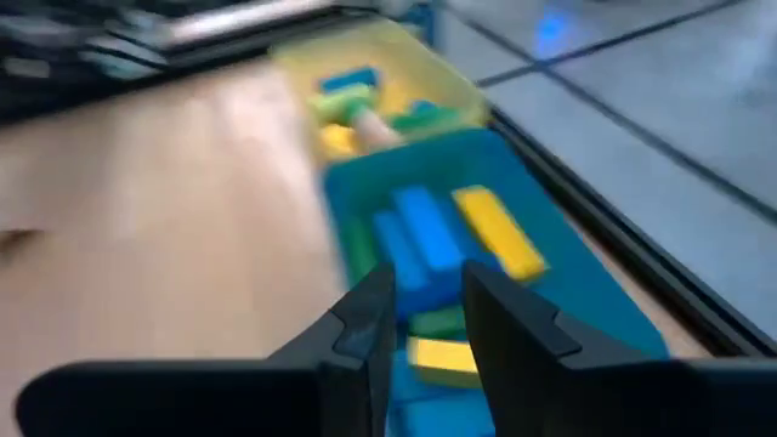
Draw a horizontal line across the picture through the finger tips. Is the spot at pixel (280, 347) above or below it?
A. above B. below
B
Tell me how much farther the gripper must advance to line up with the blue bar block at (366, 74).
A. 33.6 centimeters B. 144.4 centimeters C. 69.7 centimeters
A
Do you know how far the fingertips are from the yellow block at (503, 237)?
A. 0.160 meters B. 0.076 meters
A
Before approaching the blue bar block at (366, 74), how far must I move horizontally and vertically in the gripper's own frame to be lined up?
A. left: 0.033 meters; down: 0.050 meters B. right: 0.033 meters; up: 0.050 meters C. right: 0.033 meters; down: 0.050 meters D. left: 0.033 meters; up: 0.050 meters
D
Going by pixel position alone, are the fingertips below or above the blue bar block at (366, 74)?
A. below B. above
A
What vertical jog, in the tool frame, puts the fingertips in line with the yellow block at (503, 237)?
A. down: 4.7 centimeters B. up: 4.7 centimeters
A
